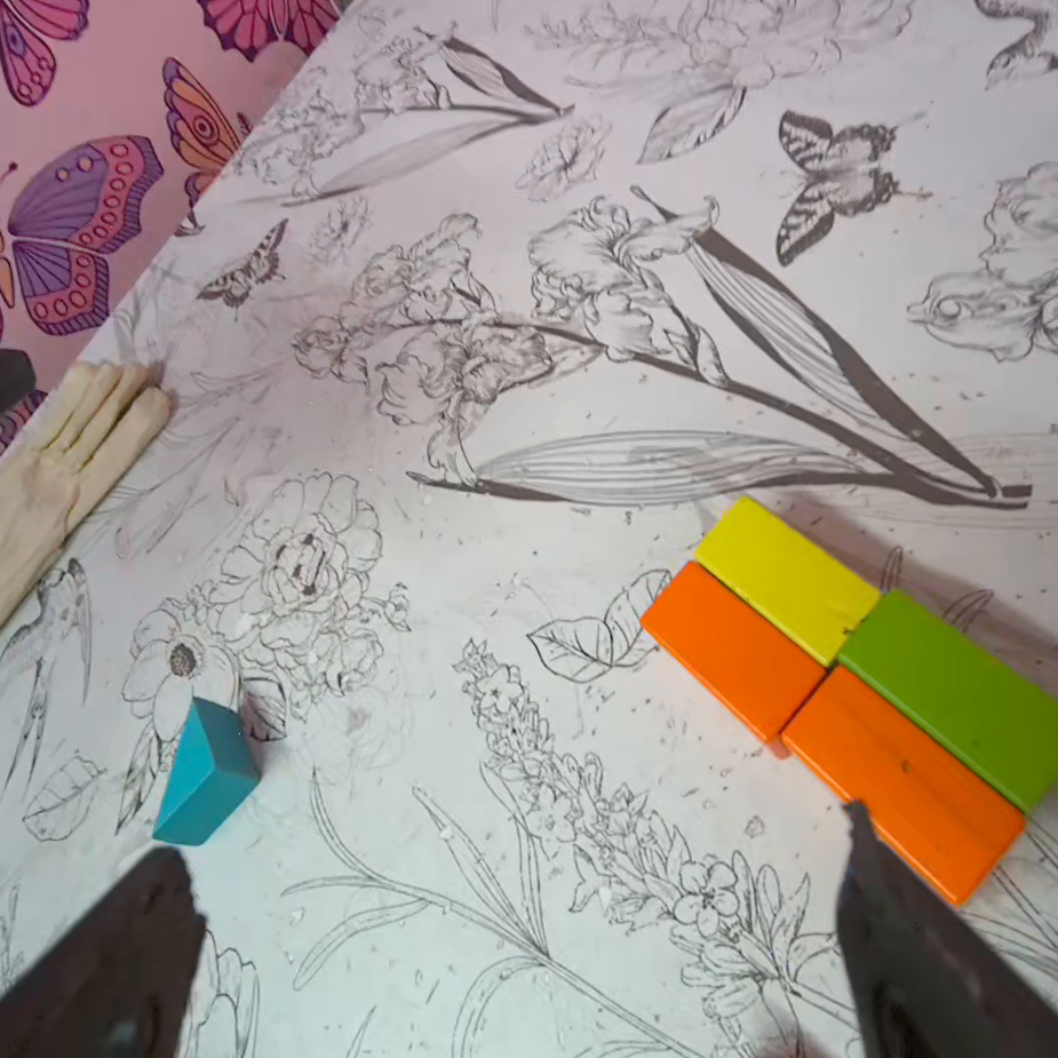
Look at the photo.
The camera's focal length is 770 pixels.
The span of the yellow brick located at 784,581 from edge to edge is 29mm.
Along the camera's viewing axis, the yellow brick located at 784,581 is 267mm out.
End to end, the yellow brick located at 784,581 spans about 57mm.
